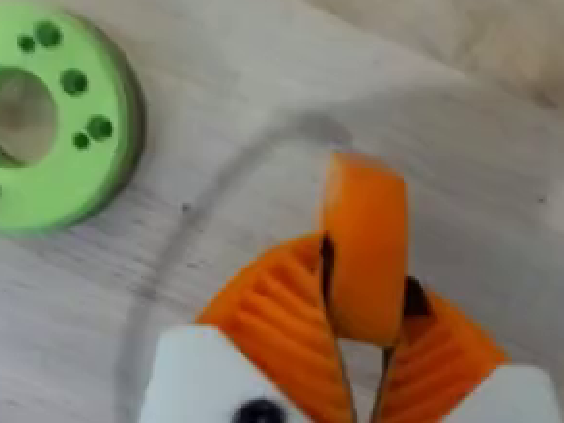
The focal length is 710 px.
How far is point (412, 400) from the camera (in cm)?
16.3
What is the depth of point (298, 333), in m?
0.169
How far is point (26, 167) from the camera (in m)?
0.271
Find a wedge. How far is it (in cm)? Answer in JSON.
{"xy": [362, 238], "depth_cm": 18.9}
